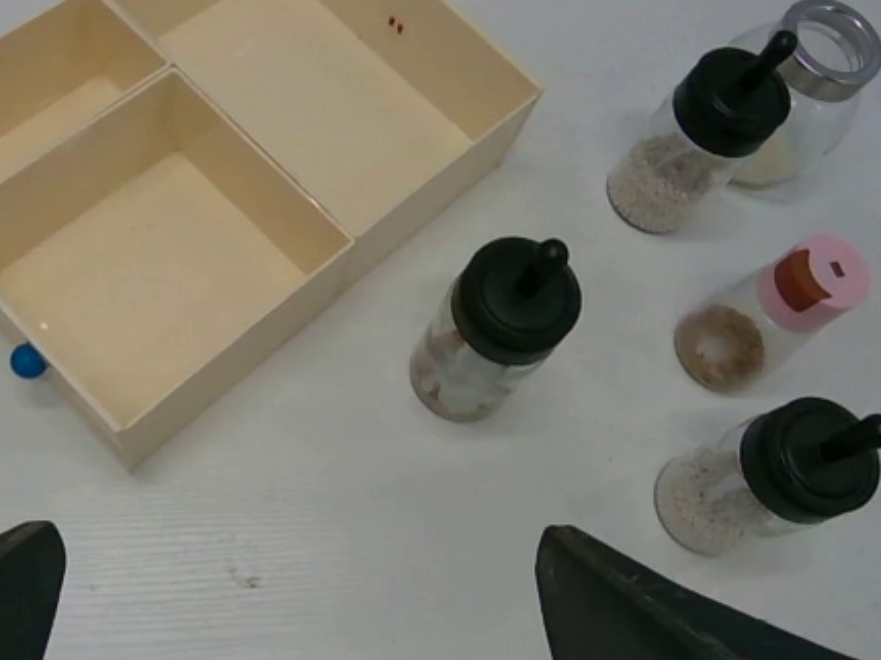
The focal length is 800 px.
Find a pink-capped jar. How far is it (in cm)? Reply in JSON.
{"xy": [750, 328], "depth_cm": 46.7}
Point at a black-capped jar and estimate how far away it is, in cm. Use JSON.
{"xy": [513, 304], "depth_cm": 38.7}
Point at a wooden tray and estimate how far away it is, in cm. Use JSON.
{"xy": [85, 171], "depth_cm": 45.8}
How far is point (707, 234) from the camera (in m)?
0.556
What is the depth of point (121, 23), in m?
0.456
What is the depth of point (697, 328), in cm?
50.5
